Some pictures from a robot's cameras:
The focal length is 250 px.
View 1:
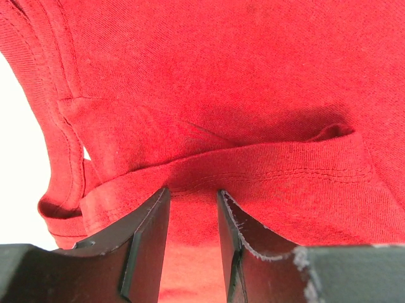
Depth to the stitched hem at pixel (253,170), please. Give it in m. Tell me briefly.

Its depth is about 0.129 m.

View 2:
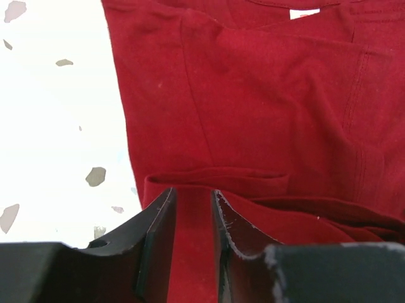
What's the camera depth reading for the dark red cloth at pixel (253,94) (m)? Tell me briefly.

That's 0.199 m.

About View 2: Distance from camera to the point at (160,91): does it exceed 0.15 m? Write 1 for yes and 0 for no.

1

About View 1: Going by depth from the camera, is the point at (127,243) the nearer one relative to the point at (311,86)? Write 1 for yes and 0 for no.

1

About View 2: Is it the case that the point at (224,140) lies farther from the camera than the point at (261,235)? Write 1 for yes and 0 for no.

1

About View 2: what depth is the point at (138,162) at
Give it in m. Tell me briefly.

I'd say 0.202 m.

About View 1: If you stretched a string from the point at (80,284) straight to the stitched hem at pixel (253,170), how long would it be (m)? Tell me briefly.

approx 0.097 m

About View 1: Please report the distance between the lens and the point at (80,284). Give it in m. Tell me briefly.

Depth: 0.048 m.

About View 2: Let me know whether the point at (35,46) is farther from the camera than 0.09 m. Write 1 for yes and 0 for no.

1

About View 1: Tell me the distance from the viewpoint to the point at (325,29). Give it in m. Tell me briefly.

The depth is 0.091 m.

